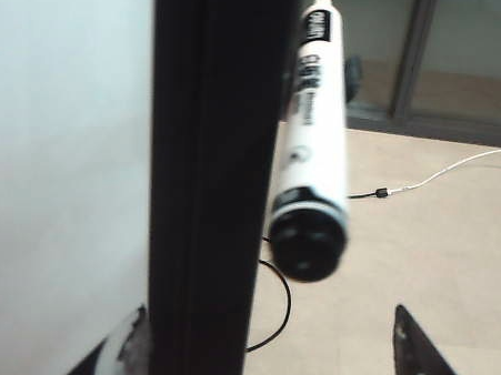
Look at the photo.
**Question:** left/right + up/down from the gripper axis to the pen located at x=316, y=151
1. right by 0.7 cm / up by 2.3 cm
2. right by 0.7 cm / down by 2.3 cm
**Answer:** 1

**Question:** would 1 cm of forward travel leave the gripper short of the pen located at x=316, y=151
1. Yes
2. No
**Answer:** 1

